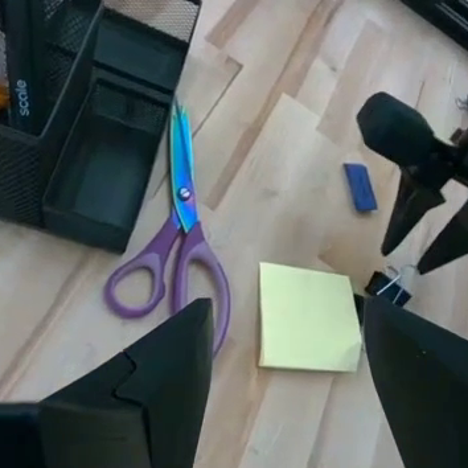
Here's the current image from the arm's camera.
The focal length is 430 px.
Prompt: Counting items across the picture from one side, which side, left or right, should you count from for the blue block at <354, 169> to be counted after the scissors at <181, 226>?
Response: left

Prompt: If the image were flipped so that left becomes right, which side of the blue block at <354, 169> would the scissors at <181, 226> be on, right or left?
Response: right

